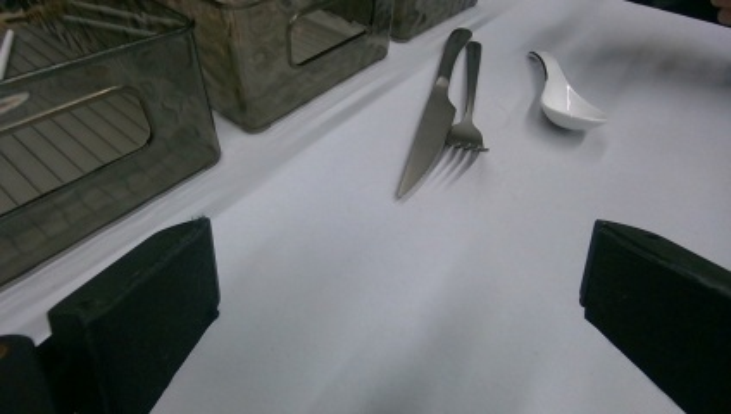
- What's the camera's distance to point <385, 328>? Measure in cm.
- Looks like 16.0 cm.
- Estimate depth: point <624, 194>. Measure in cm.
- Close to 22.8 cm.
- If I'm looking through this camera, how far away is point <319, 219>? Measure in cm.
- 19.6 cm, roughly.
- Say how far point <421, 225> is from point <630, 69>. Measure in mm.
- 286 mm
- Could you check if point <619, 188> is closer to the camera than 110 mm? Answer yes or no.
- no
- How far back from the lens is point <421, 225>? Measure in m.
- Roughly 0.199 m from the viewpoint.
